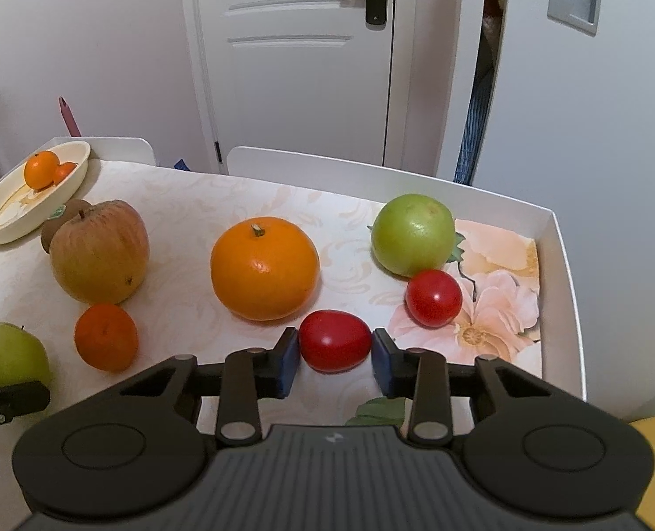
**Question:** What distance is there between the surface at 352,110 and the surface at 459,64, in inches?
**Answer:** 36.9

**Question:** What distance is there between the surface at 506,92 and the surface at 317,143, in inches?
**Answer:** 42.5

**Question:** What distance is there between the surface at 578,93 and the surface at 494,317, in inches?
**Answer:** 8.1

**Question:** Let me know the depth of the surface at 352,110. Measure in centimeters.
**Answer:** 107.1

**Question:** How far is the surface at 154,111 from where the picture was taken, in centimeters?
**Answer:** 104.2

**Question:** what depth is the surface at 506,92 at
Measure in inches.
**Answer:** 8.5

